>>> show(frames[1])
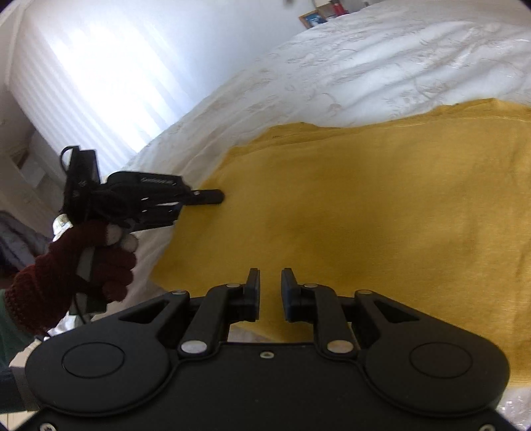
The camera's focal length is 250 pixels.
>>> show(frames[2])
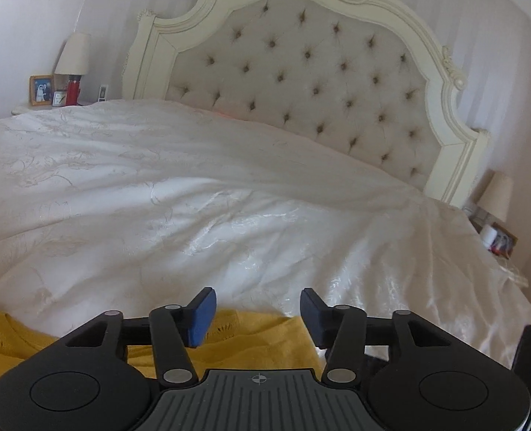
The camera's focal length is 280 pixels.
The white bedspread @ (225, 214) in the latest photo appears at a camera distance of forty-four centimetres.
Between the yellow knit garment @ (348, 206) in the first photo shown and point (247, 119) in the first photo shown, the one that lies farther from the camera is point (247, 119) in the first photo shown.
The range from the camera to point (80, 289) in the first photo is twenty centimetres.
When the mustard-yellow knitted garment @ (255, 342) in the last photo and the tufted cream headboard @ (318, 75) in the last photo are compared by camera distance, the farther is the tufted cream headboard.
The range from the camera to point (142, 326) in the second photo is eight centimetres.
